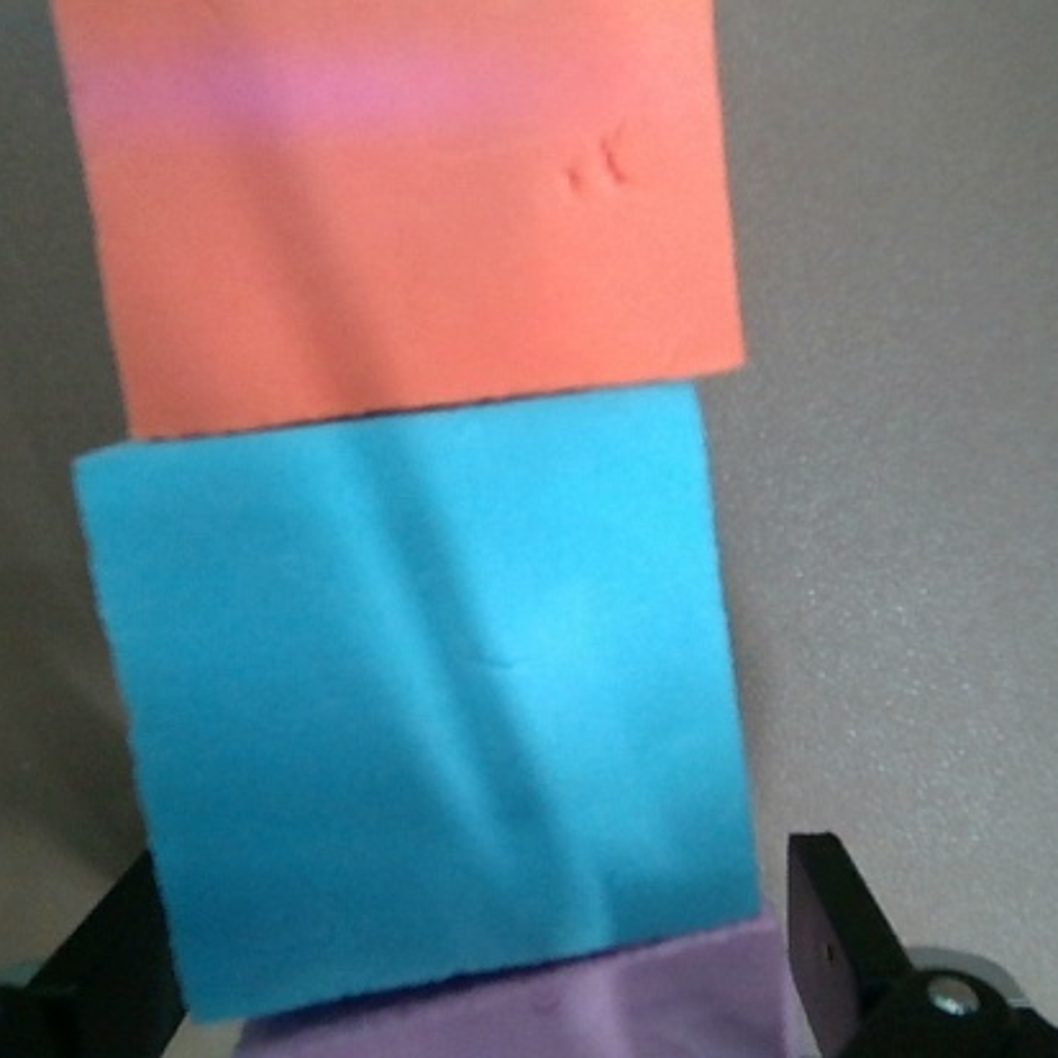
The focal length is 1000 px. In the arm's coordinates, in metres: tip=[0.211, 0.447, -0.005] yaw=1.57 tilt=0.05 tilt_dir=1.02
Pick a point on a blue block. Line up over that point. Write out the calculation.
Blue block: pixel (423, 675)
Spot straight below the gripper: (499, 849)
Gap right in the image ~ -0.006 m
Gap up in the image ~ 0.051 m
Image right, in the arm's axes = (cos(yaw), sin(yaw)) = (cos(1.57), sin(1.57)) = (0.001, 1.000)
Image up, in the arm's axes = (-sin(yaw), cos(yaw)) = (-1.000, 0.001)
Move = gap right * image right + gap up * image up = -0.006 * (0.001, 1.000) + 0.051 * (-1.000, 0.001) = (-0.051, -0.006) m
Target = tip + move = (0.211, 0.447) + (-0.051, -0.006) = (0.160, 0.441) m
Distance to move = sqrt((-0.051)**2 + (-0.006)**2) = 0.051 m
Lined up before the move (within 0.02 m)? 0.051 >= 0.02, so no
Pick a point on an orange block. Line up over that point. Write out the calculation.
Orange block: pixel (395, 111)
Spot straight below the gripper: (499, 849)
Gap right in the image ~ -0.007 m
Gap up in the image ~ 0.104 m
Image right, in the arm's axes = (cos(yaw), sin(yaw)) = (cos(1.57), sin(1.57)) = (0.001, 1.000)
Image up, in the arm's axes = (-sin(yaw), cos(yaw)) = (-1.000, 0.001)
Move = gap right * image right + gap up * image up = -0.007 * (0.001, 1.000) + 0.104 * (-1.000, 0.001) = (-0.104, -0.007) m
Target = tip + move = (0.211, 0.447) + (-0.104, -0.007) = (0.107, 0.440) m
Distance to move = sqrt((-0.104)**2 + (-0.007)**2) = 0.104 m
Lined up before the move (within 0.02 m)? 0.104 >= 0.02, so no
